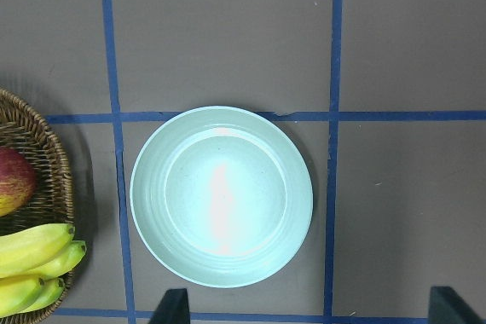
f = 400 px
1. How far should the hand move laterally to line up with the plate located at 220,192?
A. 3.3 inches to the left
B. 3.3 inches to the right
A
